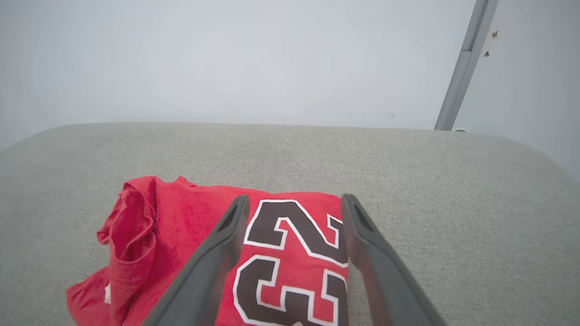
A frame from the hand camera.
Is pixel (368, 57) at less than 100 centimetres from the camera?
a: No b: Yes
b
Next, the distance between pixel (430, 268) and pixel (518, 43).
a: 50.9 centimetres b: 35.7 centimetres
a
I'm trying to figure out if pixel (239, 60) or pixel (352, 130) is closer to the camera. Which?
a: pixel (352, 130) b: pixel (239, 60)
a
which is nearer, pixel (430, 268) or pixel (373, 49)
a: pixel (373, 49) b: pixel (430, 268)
b
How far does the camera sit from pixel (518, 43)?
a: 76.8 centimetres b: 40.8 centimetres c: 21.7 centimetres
b
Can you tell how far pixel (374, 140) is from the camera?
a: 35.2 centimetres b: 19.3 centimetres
a
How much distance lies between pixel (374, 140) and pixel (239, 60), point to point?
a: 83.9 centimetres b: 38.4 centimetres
b
